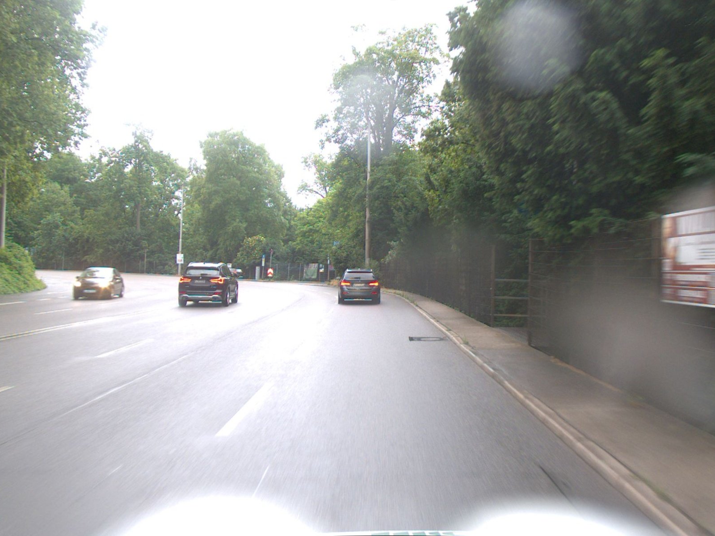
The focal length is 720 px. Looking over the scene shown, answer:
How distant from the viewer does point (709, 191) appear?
771 centimetres

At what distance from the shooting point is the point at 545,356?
1139cm

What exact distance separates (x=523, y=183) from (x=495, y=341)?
4550 mm

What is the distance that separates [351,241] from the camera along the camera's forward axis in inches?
2287

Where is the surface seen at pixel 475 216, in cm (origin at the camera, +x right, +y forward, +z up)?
(316, 1918, 132)

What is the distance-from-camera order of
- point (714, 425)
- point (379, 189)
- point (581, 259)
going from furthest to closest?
1. point (379, 189)
2. point (581, 259)
3. point (714, 425)

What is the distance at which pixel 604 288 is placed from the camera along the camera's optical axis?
9.15 metres

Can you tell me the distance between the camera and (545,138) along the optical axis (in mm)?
9460

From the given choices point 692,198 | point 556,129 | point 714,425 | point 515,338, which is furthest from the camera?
point 515,338

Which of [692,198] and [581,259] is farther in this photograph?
[581,259]

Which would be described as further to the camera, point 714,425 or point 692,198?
point 692,198

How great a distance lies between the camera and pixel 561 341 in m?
11.2

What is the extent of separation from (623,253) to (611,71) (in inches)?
82.8

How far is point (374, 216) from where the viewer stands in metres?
52.9

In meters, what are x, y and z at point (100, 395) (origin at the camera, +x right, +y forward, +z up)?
(-3.01, 8.62, -1.43)

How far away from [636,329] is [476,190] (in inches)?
431

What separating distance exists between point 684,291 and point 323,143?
55.6 metres

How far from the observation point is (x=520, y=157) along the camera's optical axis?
1125cm

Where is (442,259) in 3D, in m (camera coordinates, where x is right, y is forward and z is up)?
(3.45, 29.33, 0.34)

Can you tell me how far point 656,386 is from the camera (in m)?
8.38

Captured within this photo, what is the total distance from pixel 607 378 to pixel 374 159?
1910 inches

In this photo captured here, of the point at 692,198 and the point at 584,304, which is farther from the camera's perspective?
the point at 584,304

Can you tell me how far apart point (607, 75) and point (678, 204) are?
1713 millimetres
